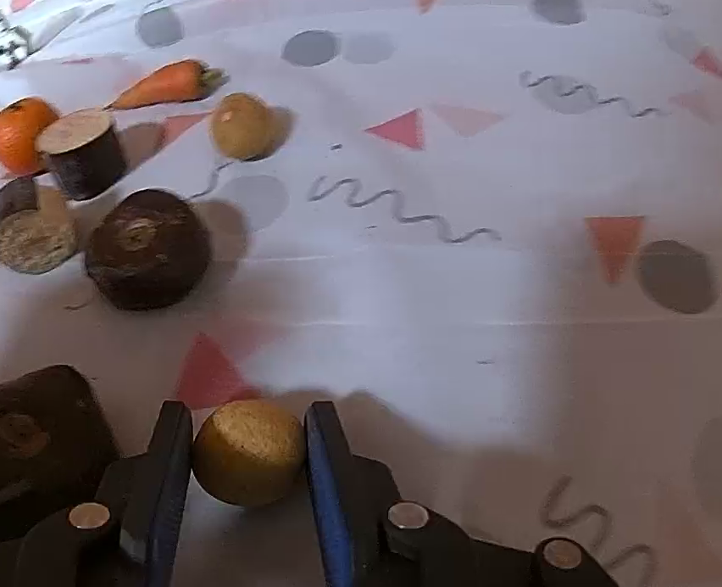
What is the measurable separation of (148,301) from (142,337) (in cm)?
1.2

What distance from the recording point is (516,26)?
241mm

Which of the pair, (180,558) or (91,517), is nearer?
(91,517)

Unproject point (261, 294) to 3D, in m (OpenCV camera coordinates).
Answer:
(-0.031, 0.000, 0.159)

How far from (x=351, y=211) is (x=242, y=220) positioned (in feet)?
0.128

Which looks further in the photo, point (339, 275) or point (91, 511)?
point (339, 275)

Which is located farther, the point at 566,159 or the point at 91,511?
the point at 566,159

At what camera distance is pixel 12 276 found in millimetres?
172

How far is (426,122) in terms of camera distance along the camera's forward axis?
0.675 feet

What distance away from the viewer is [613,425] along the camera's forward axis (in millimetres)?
124

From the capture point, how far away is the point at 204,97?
0.236m

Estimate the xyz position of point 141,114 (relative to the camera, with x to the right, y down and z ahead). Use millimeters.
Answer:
(-107, -90, 234)

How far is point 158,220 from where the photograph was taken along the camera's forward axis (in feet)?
0.509

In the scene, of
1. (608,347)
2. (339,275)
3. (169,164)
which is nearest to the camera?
(608,347)

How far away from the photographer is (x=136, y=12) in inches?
12.64

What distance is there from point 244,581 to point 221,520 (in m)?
0.017

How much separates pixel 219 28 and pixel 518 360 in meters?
0.247

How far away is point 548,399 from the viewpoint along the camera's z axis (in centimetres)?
13.1

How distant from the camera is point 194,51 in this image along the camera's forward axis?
26.5 cm

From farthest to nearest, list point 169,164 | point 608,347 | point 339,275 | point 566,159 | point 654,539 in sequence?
point 169,164 > point 566,159 > point 339,275 > point 608,347 > point 654,539

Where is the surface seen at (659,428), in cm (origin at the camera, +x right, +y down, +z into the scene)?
(8.2, 3.6, 12.1)

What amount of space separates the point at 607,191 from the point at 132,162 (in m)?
0.197

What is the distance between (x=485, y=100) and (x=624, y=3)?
0.130 meters
